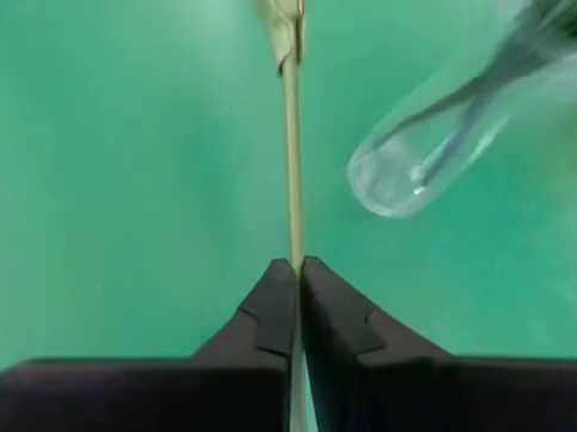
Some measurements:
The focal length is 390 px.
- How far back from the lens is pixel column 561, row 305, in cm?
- 26.0 cm.
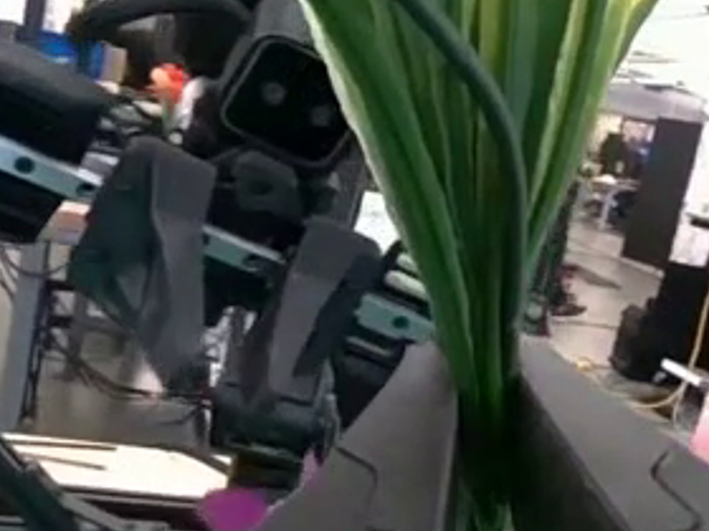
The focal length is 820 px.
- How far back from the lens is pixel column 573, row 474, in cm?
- 7.2 cm.
